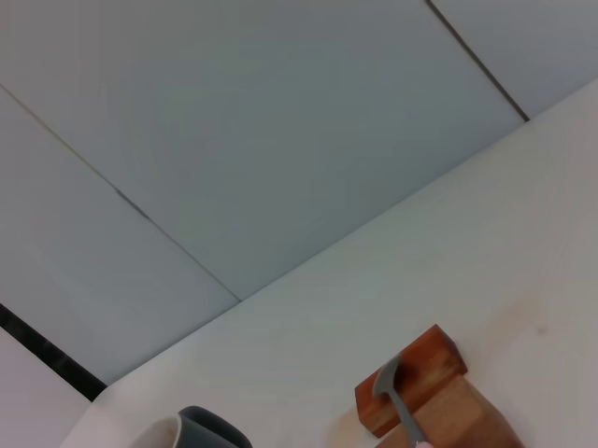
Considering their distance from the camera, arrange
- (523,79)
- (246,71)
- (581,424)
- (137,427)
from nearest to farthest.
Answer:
(581,424) → (523,79) → (246,71) → (137,427)

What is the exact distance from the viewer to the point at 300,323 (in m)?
0.50

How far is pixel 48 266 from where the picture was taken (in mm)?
797

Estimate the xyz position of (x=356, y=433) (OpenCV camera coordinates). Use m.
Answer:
(0.028, 0.114, 0.312)

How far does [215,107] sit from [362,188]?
0.17m

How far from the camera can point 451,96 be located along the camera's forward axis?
484 millimetres

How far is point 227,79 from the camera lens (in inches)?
21.15

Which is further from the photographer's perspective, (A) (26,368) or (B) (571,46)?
(A) (26,368)

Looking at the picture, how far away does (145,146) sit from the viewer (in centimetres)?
61.3

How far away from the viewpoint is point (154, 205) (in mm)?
662

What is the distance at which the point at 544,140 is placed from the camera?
0.42 meters

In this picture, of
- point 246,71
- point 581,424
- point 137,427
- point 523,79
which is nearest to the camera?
point 581,424

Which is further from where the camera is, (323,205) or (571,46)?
(323,205)

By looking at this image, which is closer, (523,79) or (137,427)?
(523,79)

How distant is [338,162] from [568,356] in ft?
1.12

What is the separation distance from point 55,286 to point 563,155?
701 mm

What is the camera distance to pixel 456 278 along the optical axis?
0.36m

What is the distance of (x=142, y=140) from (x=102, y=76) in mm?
75

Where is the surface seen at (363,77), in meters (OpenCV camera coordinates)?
(0.051, -0.130, 0.498)

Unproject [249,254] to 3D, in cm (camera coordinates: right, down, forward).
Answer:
(-6.5, 3.4, 66.2)

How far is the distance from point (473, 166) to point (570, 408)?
0.959 feet

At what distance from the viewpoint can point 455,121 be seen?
0.49m

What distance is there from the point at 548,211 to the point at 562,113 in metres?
0.14
